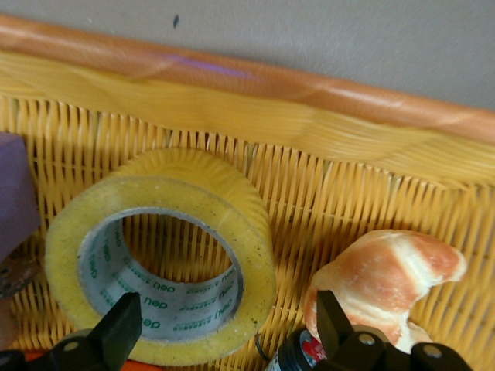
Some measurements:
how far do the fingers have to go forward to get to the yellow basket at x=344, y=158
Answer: The yellow basket at x=344, y=158 is 0.3 in ahead.
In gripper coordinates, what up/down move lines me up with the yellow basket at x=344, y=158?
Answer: It's 2.9 in up in the gripper's frame.
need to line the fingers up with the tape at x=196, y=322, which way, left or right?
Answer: Easy: left.
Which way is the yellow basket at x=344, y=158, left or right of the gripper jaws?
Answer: Should be right.
